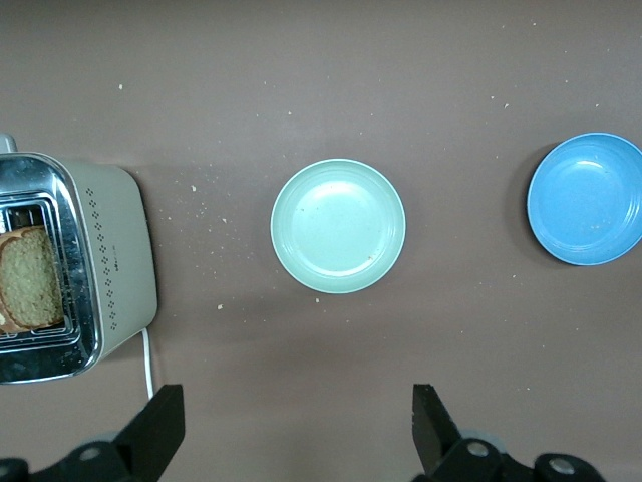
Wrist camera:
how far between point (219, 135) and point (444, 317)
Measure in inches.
approx 17.6 in
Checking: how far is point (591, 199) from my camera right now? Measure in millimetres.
The camera is 589 mm from point (591, 199).
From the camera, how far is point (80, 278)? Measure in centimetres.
It's 41.5 cm away.
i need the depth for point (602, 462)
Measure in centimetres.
That's 65.3 cm.
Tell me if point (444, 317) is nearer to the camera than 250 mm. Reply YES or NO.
NO
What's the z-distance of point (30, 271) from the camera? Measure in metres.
It's roughly 0.411 m from the lens.
